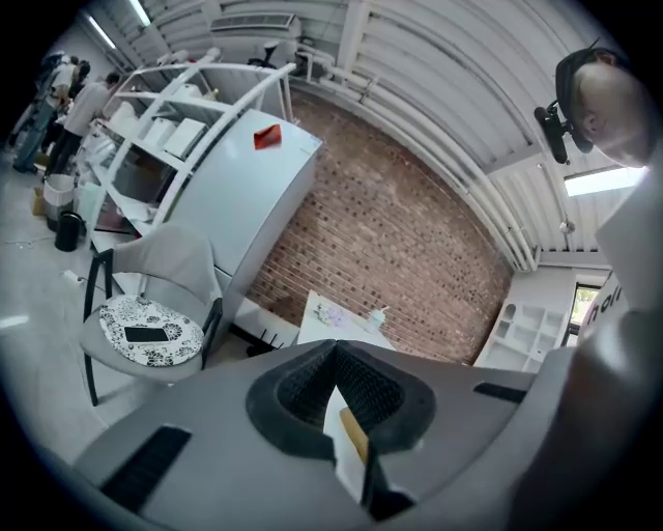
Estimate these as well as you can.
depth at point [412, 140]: 128.9 centimetres
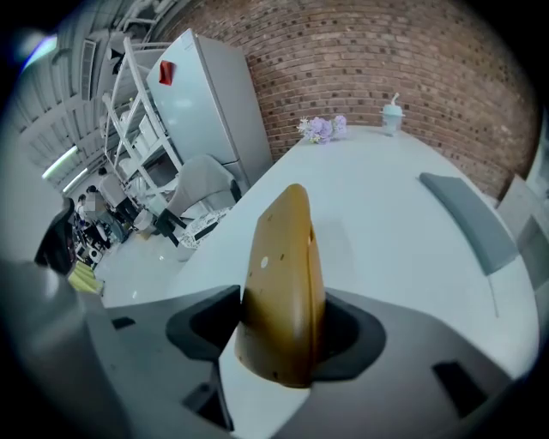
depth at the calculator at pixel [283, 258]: 8.5 centimetres
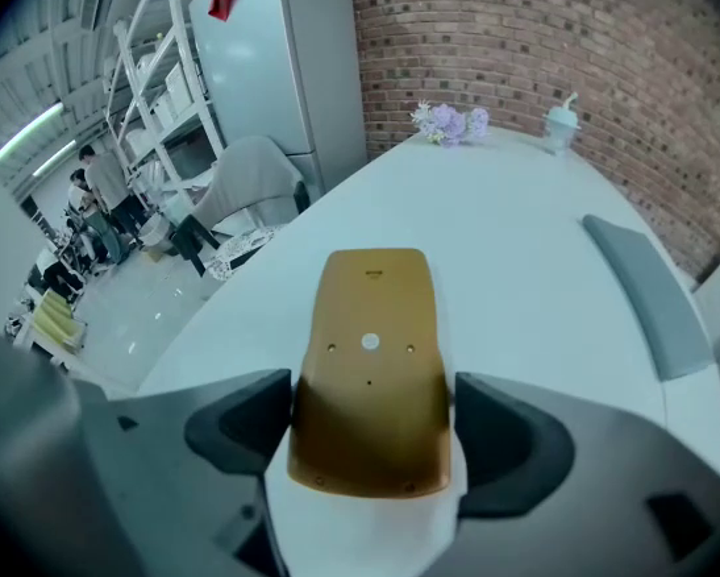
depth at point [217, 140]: 72.8 centimetres
